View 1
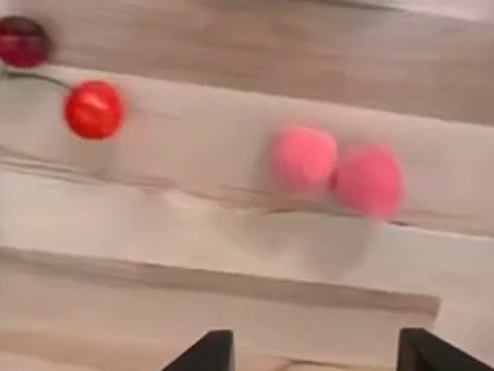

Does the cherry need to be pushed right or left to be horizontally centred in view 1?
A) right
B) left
A

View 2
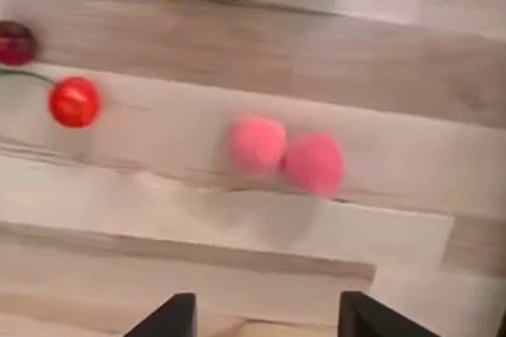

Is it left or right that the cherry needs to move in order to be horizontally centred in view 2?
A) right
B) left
A

